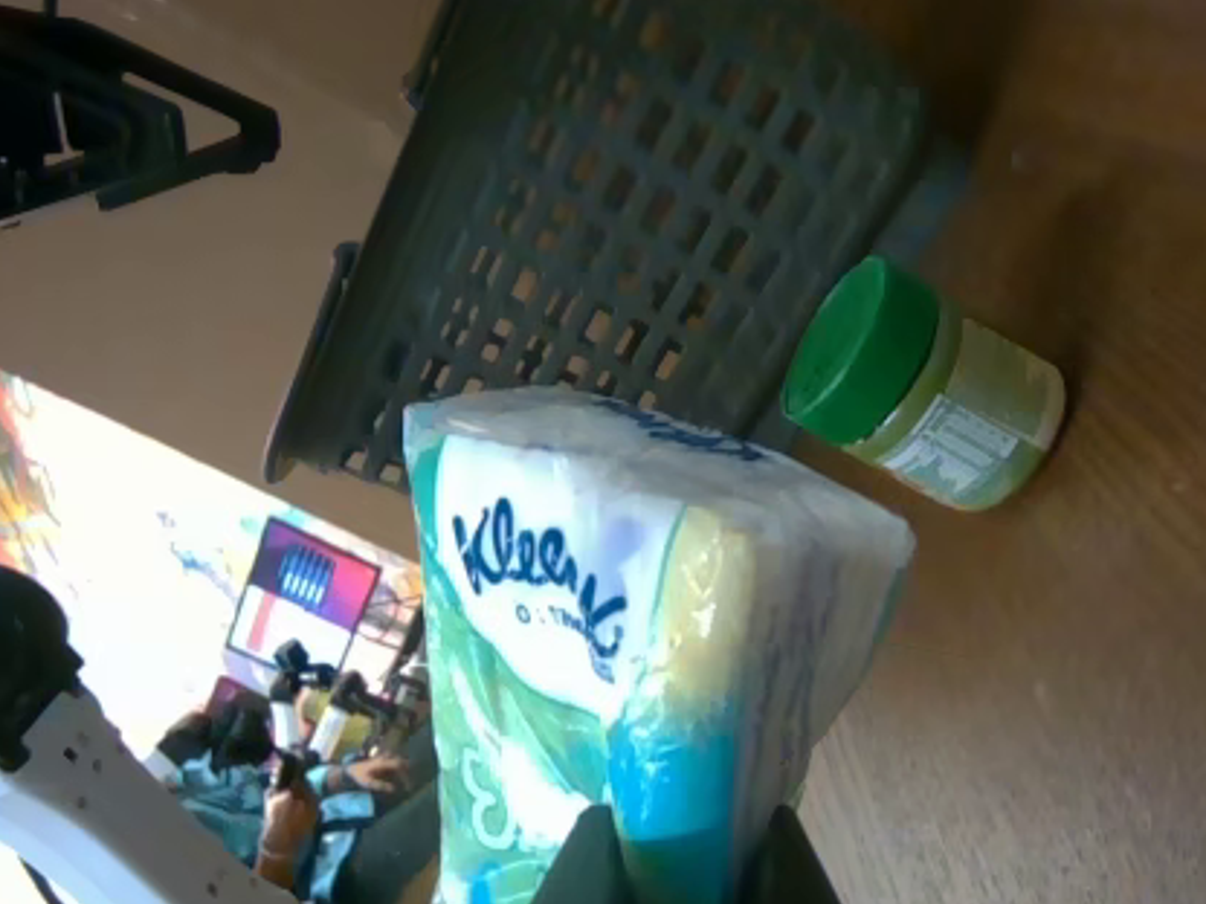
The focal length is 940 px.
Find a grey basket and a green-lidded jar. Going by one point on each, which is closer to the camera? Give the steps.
Grey basket: at (659, 166), depth: about 50.5 cm
Green-lidded jar: at (914, 386), depth: about 31.8 cm
Compare the depths: 31.8 < 50.5
Closer: green-lidded jar
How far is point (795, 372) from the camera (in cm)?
36.7
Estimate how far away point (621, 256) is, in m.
0.527
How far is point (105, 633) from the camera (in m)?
2.991
